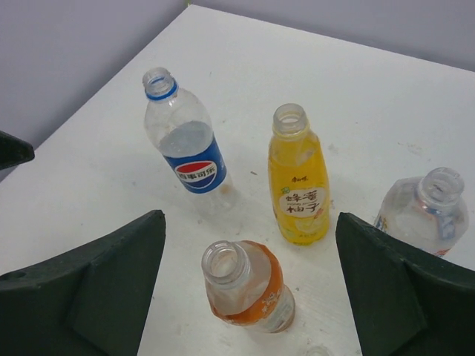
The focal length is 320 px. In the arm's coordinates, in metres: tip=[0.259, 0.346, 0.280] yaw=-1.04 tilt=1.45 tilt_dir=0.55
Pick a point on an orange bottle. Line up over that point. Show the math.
Orange bottle: pixel (251, 298)
Going straight down, the gripper lands at: (269, 276)
Offset right in the image ~ -0.014 m
Offset up in the image ~ -0.015 m
Image right, in the arm's axes = (cos(yaw), sin(yaw)) = (cos(-1.04), sin(-1.04)) = (0.506, -0.862)
Image up, in the arm's axes = (-sin(yaw), cos(yaw)) = (0.862, 0.506)
Move = offset right * image right + offset up * image up = -0.014 * (0.506, -0.862) + (-0.015) * (0.862, 0.506) = (-0.020, 0.004) m
Target = tip + move = (0.259, 0.346) + (-0.020, 0.004) = (0.239, 0.350) m
Length of the move = sqrt((-0.020)**2 + 0.004**2) = 0.02040 m
Already lined up (within 0.02 m)? 0.02040 >= 0.02, so no
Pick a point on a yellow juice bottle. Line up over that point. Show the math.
Yellow juice bottle: pixel (297, 170)
Going straight down, the gripper lands at: (269, 276)
Offset right in the image ~ 0.026 m
Offset up in the image ~ 0.102 m
Image right, in the arm's axes = (cos(yaw), sin(yaw)) = (cos(-1.04), sin(-1.04)) = (0.506, -0.862)
Image up, in the arm's axes = (-sin(yaw), cos(yaw)) = (0.862, 0.506)
Move = offset right * image right + offset up * image up = 0.026 * (0.506, -0.862) + 0.102 * (0.862, 0.506) = (0.101, 0.029) m
Target = tip + move = (0.259, 0.346) + (0.101, 0.029) = (0.360, 0.375) m
Length of the move = sqrt(0.101**2 + 0.029**2) = 0.105 m
Already lined up (within 0.02 m)? 0.105 >= 0.02, so no
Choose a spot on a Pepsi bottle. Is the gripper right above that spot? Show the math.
Pepsi bottle: pixel (179, 130)
Going straight down, the gripper lands at: (269, 276)
Offset right in the image ~ -0.089 m
Offset up in the image ~ 0.150 m
Image right, in the arm's axes = (cos(yaw), sin(yaw)) = (cos(-1.04), sin(-1.04)) = (0.506, -0.862)
Image up, in the arm's axes = (-sin(yaw), cos(yaw)) = (0.862, 0.506)
Move = offset right * image right + offset up * image up = -0.089 * (0.506, -0.862) + 0.150 * (0.862, 0.506) = (0.084, 0.153) m
Target = tip + move = (0.259, 0.346) + (0.084, 0.153) = (0.343, 0.499) m
Length of the move = sqrt(0.084**2 + 0.153**2) = 0.175 m
Lined up (within 0.02 m)? 0.175 >= 0.02, so no
